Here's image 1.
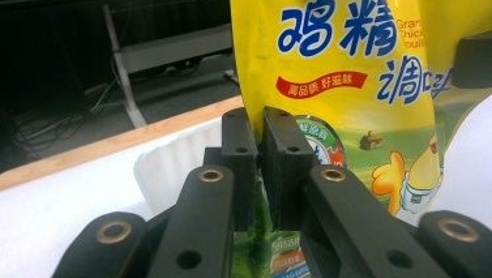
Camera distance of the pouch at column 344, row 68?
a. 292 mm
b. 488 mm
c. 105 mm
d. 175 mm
c
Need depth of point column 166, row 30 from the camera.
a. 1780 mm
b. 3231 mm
a
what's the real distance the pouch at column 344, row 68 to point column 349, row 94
10 mm
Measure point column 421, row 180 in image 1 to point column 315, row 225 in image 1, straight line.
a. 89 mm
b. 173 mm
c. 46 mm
a
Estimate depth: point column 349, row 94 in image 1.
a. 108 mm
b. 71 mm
a
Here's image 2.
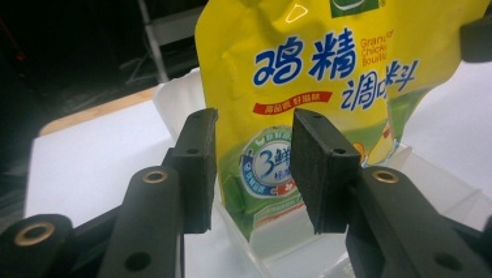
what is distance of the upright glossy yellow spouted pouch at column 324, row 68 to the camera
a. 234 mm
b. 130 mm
b
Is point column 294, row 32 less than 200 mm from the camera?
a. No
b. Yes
b
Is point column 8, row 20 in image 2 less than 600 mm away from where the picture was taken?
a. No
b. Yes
a
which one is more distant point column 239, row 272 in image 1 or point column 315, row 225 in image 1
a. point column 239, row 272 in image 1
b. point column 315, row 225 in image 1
a
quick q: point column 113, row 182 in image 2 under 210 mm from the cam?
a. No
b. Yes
a
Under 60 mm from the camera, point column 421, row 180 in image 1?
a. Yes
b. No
b
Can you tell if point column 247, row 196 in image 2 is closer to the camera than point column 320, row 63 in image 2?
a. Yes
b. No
b
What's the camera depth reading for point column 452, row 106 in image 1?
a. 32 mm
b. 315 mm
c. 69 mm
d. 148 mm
d
